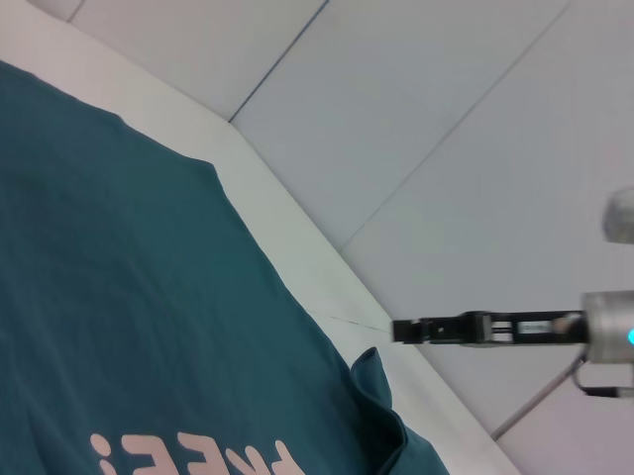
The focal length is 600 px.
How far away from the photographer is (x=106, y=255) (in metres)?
0.459

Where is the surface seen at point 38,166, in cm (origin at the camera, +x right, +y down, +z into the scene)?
(-21.9, -6.0, 49.0)

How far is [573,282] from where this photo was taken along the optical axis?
2.677 feet

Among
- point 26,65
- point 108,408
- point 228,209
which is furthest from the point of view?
point 228,209

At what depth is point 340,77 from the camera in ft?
3.558

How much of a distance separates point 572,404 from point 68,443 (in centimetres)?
69.4

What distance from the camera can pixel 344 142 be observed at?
3.477 ft

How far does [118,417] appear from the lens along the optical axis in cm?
33.4

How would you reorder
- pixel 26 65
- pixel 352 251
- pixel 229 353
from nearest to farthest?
1. pixel 229 353
2. pixel 26 65
3. pixel 352 251

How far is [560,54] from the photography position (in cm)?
85.6

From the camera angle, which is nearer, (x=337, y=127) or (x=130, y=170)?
(x=130, y=170)

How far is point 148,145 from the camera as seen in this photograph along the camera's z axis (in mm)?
718

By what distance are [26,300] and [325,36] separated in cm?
88.9

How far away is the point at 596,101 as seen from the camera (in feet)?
2.697

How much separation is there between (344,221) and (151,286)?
598 mm

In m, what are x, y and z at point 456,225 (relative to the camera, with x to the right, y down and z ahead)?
(0.221, -0.025, 0.918)

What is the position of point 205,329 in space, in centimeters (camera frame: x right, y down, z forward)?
(-8.3, 7.0, 48.0)

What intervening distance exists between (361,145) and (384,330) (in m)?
0.341

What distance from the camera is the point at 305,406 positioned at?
501mm

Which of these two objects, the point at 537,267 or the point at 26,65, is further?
the point at 537,267

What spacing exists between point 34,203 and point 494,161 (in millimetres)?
660

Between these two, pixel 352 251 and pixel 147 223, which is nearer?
pixel 147 223

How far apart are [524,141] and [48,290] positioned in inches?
27.80
